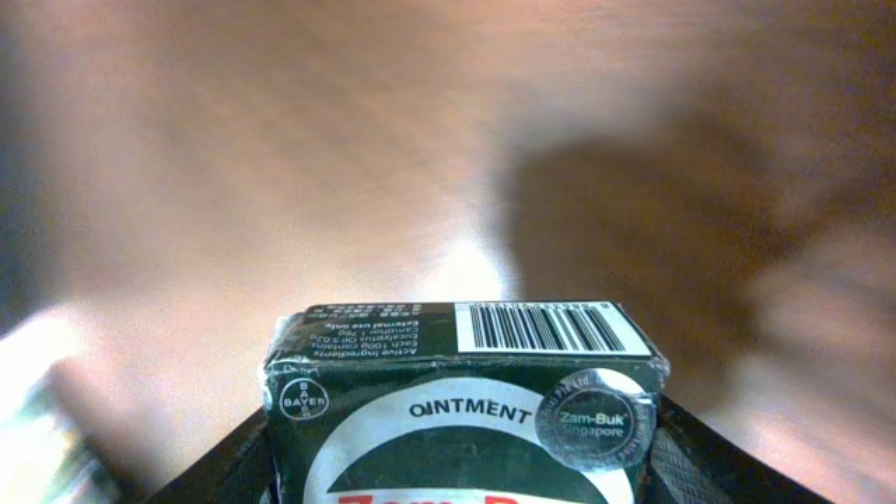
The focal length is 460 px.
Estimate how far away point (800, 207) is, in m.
0.08
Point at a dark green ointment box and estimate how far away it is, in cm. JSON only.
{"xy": [452, 403], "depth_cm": 6.8}
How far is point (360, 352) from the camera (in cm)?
7.0
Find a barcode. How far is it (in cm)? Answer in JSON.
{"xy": [521, 328], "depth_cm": 7.3}
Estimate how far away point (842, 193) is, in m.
0.08
